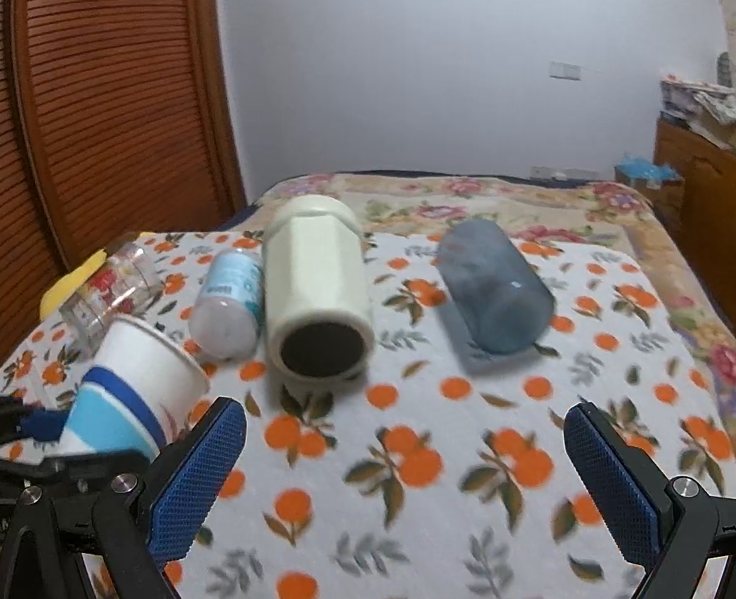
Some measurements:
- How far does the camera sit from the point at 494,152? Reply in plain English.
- Along the camera's viewing axis, the point at 494,152 is 199 centimetres out.
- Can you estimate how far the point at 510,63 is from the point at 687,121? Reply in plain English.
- Straight-line distance, the point at 687,121 to the point at 510,63: 100 centimetres.
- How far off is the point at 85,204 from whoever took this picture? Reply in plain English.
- In this image, the depth of the point at 85,204 is roughly 77 centimetres.
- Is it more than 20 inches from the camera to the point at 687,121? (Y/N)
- Y.
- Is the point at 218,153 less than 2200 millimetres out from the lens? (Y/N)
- Y.
